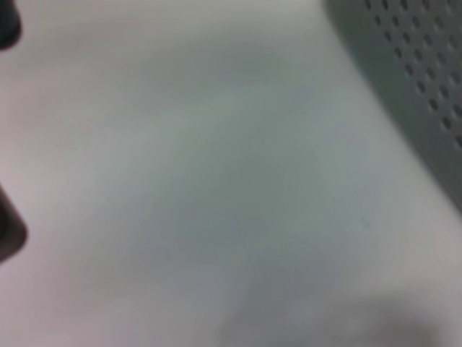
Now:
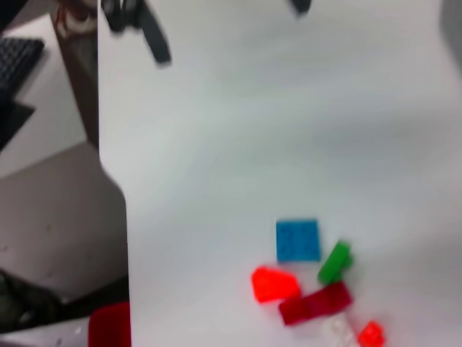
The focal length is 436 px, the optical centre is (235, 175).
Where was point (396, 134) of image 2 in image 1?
[298, 198]
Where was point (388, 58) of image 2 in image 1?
[260, 64]
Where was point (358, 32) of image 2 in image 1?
[206, 19]
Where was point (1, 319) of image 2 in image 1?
out of view
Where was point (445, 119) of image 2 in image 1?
[363, 164]
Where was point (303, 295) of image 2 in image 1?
out of view
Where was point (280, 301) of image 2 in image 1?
out of view
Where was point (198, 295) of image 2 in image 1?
out of view
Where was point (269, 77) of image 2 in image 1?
[66, 107]
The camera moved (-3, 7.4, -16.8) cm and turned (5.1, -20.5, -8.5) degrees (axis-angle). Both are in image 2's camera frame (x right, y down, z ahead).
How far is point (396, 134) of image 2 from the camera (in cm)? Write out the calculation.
Same point in image 1: (298, 198)
Lens distortion: small
With the camera's turn undone = (298, 198) rotated by (-5.1, 20.5, 8.5) degrees = (467, 266)
Parallax in y = 266 - 134 = 132 px
Pixels from centre = 266 - 175 = 91 px
Depth = (focal length * move down - pixels from centre * move ahead) / parallax = (436 * 7.4 - 91 * (-16.8)) / 132 = (3226.4 - (-1528.8)) / 132 = 4755.2 / 132 = 36.0 cm
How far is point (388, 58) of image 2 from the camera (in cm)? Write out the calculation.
Same point in image 1: (260, 64)
Lens distortion: small
With the camera's turn undone = (260, 64) rotated by (-5.1, 20.5, 8.5) degrees = (440, 114)
Parallax in y = 114 - 58 = 56 px
Pixels from centre = 114 - 175 = -61 px
Depth = (focal length * move down - pixels from centre * move ahead) / parallax = (436 * 7.4 - (-61) * (-16.8)) / 56 = (3226.4 - 1024.8) / 56 = 2201.6 / 56 = 39.3 cm
